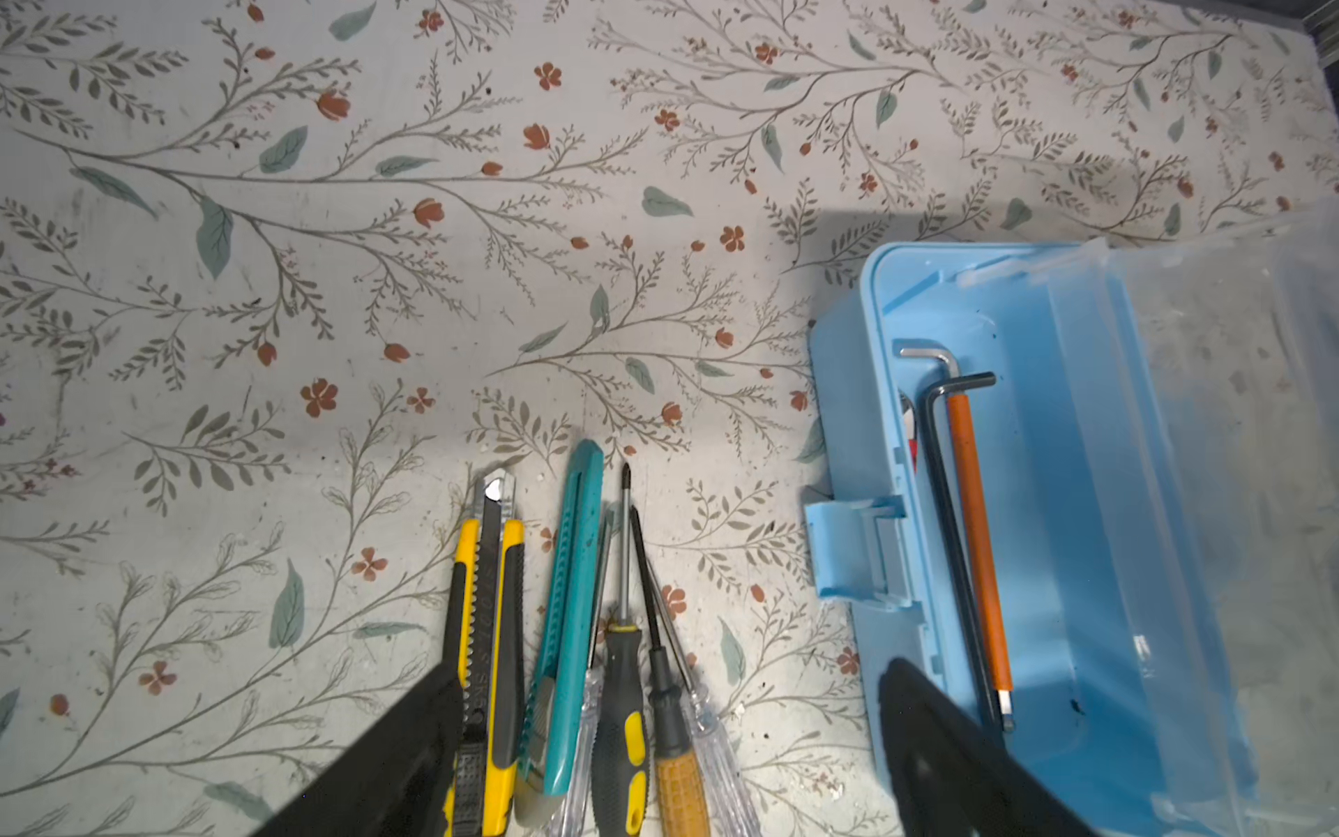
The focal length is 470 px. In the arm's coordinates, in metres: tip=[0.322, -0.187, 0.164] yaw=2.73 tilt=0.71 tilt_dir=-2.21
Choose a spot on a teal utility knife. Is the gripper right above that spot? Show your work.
Teal utility knife: at (551, 727)
Where the gripper would land: (608, 595)
Error right in the image ≈ -0.026 m
Error up in the image ≈ -0.046 m
Image right, in the arm's axes = (cos(yaw), sin(yaw)) = (cos(2.73), sin(2.73)) = (-0.916, 0.400)
Image up, in the arm's axes = (-sin(yaw), cos(yaw)) = (-0.400, -0.916)
Move = error right × image right + error up × image up = -0.026 × (-0.916, 0.400) + (-0.046) × (-0.400, -0.916) = (0.042, 0.032) m
Goal = tip + move = (0.322, -0.187) + (0.042, 0.032) = (0.364, -0.155) m
Distance to move = √(0.042² + 0.032²) = 0.053 m
Lined up (within 0.02 m)? 0.053 ≥ 0.02, so no
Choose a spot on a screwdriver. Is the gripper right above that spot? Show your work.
Screwdriver: at (676, 786)
Where the gripper would land: (608, 595)
Error right in the image ≈ 0.031 m
Error up in the image ≈ -0.076 m
Image right, in the arm's axes = (cos(yaw), sin(yaw)) = (cos(2.73), sin(2.73)) = (-0.916, 0.400)
Image up, in the arm's axes = (-sin(yaw), cos(yaw)) = (-0.400, -0.916)
Move = error right × image right + error up × image up = 0.031 × (-0.916, 0.400) + (-0.076) × (-0.400, -0.916) = (0.002, 0.082) m
Goal = tip + move = (0.322, -0.187) + (0.002, 0.082) = (0.324, -0.105) m
Distance to move = √(0.002² + 0.082²) = 0.082 m
Lined up (within 0.02 m)? 0.082 ≥ 0.02, so no
